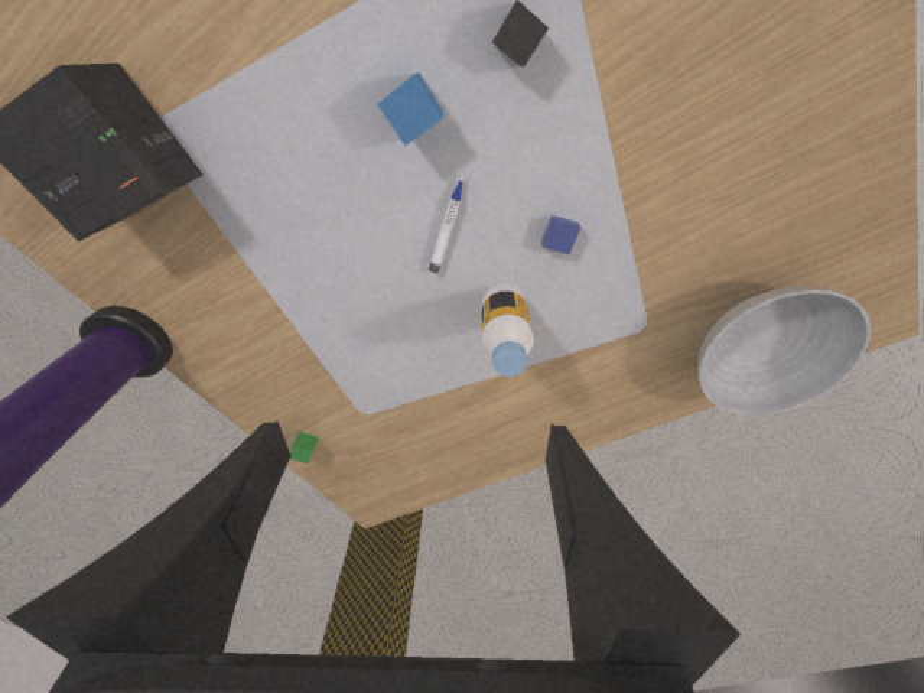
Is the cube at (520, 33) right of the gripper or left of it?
Right
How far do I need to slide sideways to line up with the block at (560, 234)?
Right: 9.8 cm
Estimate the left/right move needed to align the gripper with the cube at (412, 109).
Left: 3.3 cm
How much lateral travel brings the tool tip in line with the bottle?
Right: 4.6 cm
